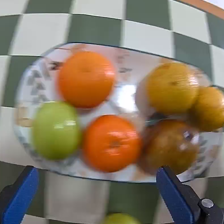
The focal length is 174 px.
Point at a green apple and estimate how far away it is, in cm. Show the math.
Position in the image: (56, 129)
Edges: (56, 101), (56, 160)
Size in the image = 160 - 101 = 59 px
Real size ≈ 5.9 cm
Distance = focal length × real size / size in the image = 174 × 5.9 / 59 = 17.4 cm
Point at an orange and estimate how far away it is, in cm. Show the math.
Position in the image: (86, 79)
Edges: (70, 104), (101, 53)
Size in the image = √((101 - 70)² + (104 - 53)²) = 60 px
Real size ≈ 6.2 cm
Distance = focal length × real size / size in the image = 174 × 6.2 / 60 = 18.0 cm
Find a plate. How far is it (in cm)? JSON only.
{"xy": [123, 94], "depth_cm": 21.6}
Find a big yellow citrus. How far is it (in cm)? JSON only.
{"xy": [171, 88], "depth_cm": 16.2}
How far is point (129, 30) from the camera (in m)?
0.23
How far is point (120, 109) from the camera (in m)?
0.21
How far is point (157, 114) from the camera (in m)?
0.22
